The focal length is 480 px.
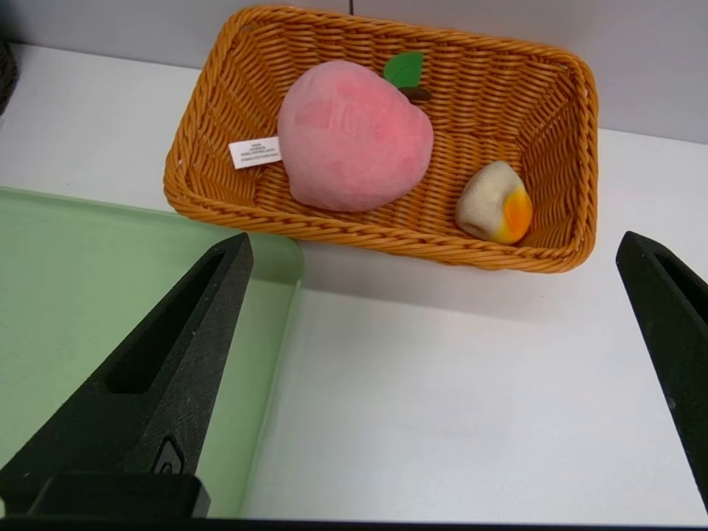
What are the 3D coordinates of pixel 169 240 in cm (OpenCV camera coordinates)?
(-15.5, -2.1, 41.8)

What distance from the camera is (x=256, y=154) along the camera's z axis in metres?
0.393

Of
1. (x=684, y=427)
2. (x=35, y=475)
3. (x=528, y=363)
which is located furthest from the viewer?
(x=528, y=363)

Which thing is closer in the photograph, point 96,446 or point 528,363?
point 96,446

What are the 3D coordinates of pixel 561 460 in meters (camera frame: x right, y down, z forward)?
(0.151, 0.142, 0.335)

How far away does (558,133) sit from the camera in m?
0.376

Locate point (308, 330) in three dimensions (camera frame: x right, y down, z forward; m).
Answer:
(-0.035, 0.051, 0.384)

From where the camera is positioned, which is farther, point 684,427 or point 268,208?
point 268,208

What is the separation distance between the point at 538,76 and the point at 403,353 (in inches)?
9.90

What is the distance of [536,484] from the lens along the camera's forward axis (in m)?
0.329

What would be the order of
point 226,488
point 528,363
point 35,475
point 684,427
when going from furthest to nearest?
point 528,363 > point 226,488 > point 684,427 > point 35,475

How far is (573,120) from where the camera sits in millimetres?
359

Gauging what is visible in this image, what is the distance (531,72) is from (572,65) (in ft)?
0.106

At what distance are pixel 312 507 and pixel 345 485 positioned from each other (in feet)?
0.086

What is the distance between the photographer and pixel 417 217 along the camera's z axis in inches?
15.92

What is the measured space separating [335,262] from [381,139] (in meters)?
0.117

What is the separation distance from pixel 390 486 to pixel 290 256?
194 mm

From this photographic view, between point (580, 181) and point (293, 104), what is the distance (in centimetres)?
21.5

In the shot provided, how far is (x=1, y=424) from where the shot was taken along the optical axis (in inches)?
14.26

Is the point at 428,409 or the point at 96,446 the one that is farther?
the point at 428,409

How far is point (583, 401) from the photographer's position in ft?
1.152

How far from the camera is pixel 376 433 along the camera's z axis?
0.349 meters

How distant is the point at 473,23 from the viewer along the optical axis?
376 mm
